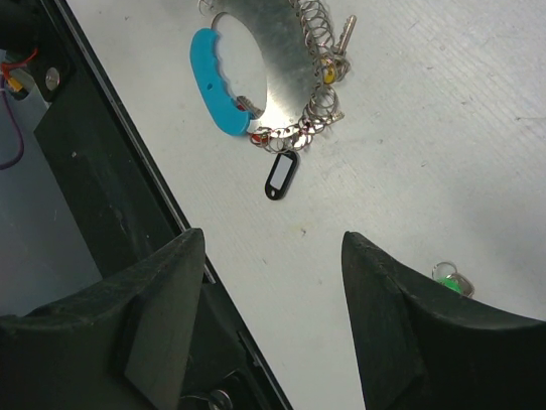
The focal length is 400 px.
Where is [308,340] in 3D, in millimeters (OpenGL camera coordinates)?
(32, -120, -355)

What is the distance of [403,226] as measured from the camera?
30.5 cm

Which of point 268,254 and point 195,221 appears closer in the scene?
point 268,254

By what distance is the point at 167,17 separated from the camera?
41.6 centimetres

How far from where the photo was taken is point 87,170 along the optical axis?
49.6 cm

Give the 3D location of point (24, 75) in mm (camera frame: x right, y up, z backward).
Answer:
(-344, 180, -543)

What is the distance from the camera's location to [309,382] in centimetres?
35.7

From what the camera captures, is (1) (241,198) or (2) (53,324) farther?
(1) (241,198)

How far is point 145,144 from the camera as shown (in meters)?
0.442

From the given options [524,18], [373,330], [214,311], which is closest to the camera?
[373,330]

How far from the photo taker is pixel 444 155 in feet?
0.940

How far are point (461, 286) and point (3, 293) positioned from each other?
0.651 m

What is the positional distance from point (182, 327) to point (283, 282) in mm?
248

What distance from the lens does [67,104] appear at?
50.8 cm

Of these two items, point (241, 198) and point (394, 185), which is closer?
point (394, 185)

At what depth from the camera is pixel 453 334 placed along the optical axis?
57 mm

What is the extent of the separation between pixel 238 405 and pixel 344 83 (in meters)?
0.311

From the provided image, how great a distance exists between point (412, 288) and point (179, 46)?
391 mm

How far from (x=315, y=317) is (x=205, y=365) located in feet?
0.477

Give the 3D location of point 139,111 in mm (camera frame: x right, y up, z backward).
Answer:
(-150, 106, -445)

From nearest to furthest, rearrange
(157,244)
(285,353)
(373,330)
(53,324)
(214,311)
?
(53,324)
(373,330)
(285,353)
(214,311)
(157,244)

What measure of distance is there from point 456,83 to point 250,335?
288mm

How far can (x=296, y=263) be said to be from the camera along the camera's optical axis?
0.355 m
